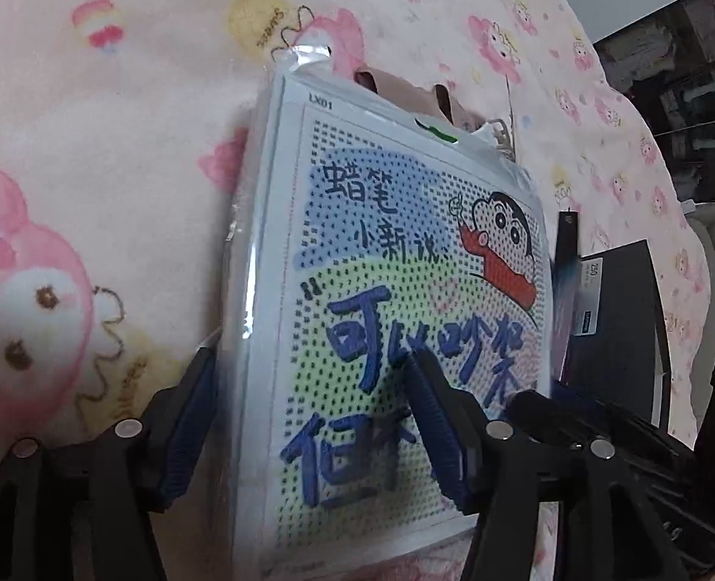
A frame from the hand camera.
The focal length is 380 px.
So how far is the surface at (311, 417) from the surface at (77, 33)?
Roughly 16 centimeters in a straight line.
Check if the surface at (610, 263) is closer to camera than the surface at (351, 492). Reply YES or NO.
NO.
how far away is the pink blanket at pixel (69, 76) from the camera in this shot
That's 9 centimeters.
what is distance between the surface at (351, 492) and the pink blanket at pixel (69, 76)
17 centimeters or so.
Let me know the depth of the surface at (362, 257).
That's 12 centimeters.
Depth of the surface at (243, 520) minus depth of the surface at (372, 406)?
I'd say -3 centimeters.
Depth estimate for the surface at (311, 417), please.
The surface at (311, 417) sits about 10 centimeters away.
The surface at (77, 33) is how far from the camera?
The depth is 9 centimeters.
